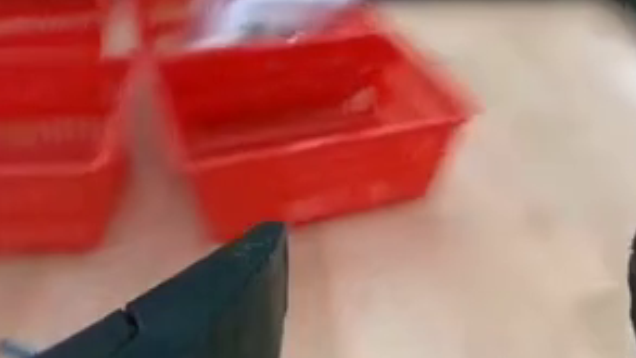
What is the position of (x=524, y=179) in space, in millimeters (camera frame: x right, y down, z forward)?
(122, 0, 405)

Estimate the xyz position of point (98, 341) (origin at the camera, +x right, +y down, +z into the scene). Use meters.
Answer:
(-0.020, 0.015, 0.070)

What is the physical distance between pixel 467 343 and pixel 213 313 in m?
0.250

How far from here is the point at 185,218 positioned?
381 millimetres

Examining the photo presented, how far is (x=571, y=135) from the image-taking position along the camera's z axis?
44.5 centimetres

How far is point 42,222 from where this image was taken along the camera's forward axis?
0.350 meters

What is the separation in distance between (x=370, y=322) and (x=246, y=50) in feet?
0.574

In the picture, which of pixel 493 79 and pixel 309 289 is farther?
pixel 493 79

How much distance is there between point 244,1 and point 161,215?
0.145 m

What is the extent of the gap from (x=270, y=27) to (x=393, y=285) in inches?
7.13

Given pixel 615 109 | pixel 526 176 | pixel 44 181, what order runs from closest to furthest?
pixel 44 181, pixel 526 176, pixel 615 109

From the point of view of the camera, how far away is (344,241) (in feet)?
1.189

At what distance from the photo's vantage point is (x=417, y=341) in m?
0.309

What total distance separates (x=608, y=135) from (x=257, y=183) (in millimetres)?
247

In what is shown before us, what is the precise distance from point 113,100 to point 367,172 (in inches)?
6.54

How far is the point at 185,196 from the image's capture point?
1.295 feet

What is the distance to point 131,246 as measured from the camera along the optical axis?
1.187 feet

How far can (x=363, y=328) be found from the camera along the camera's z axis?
315 mm

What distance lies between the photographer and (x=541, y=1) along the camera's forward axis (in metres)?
0.642

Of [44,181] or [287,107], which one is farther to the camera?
[287,107]

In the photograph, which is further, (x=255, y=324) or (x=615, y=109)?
(x=615, y=109)

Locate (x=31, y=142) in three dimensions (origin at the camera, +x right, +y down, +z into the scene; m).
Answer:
(-0.168, -0.023, 0.430)

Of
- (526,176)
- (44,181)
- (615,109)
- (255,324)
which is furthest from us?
(615,109)
